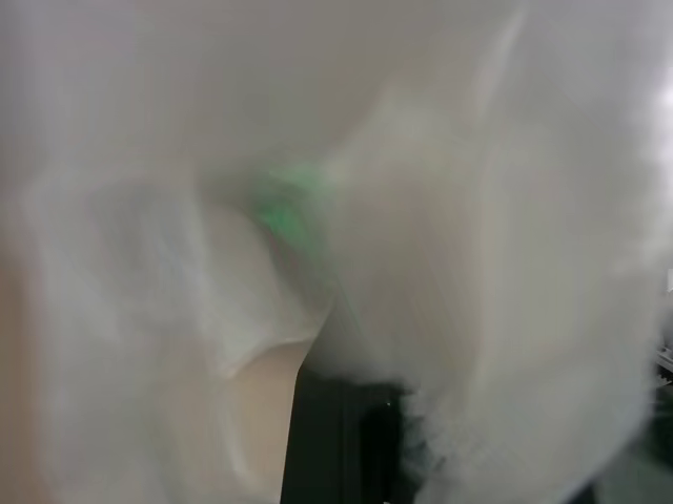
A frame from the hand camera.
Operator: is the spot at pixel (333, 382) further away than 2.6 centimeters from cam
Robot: Yep
